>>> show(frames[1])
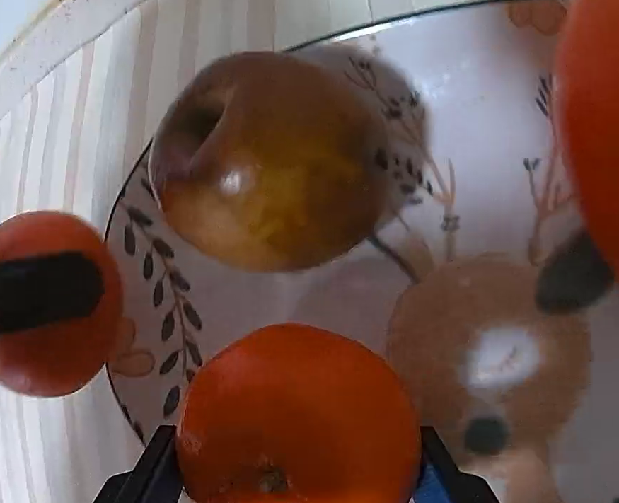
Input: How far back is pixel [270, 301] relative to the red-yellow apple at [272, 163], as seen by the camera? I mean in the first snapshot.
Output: around 5.9 centimetres
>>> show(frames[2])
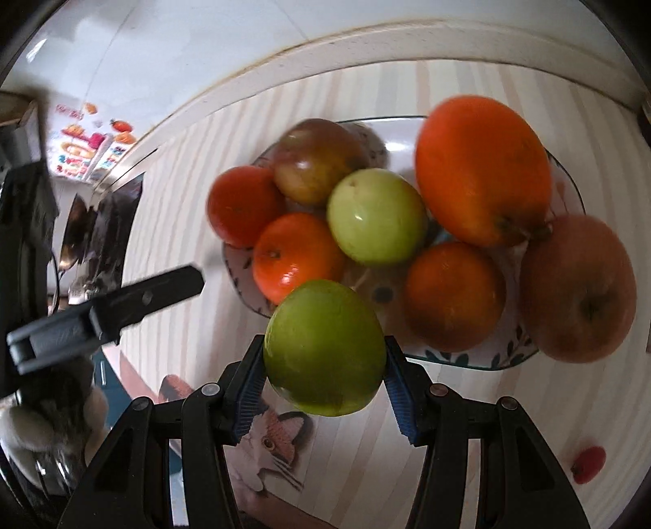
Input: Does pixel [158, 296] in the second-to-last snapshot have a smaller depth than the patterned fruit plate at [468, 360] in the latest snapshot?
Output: no
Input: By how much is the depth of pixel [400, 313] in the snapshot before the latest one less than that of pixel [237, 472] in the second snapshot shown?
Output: 8.9 centimetres
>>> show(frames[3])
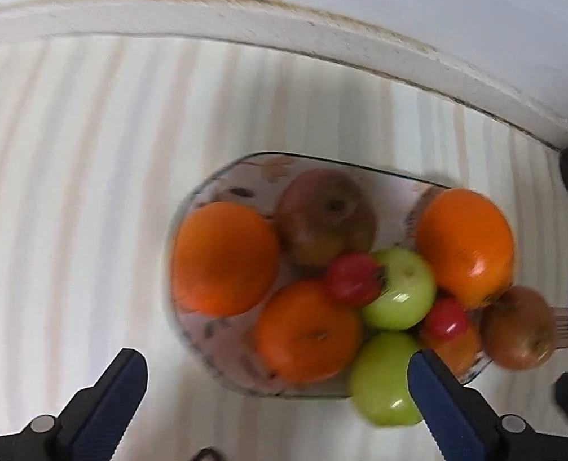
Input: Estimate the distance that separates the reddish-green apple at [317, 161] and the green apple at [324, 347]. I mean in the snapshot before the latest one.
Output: around 10.6 centimetres
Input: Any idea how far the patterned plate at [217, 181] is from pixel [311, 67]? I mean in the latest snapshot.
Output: around 14.2 centimetres
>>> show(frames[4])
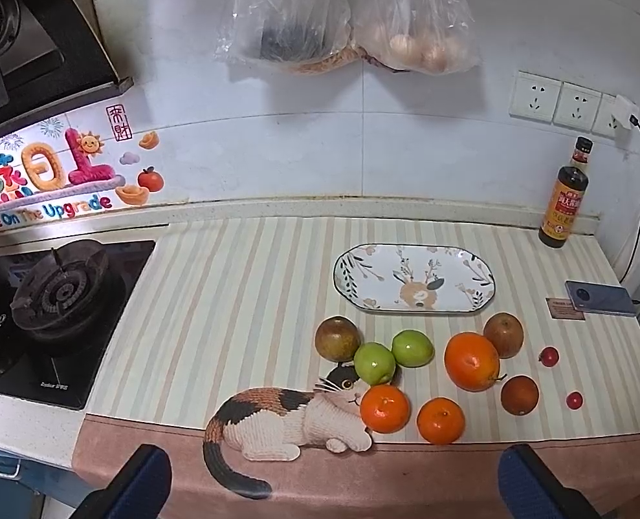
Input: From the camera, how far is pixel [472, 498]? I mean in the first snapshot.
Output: around 7.4 centimetres
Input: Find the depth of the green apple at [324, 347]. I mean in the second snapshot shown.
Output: around 9.0 centimetres
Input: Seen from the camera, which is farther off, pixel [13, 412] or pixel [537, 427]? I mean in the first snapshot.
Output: pixel [13, 412]
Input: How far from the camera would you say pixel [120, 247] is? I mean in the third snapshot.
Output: around 21.9 centimetres
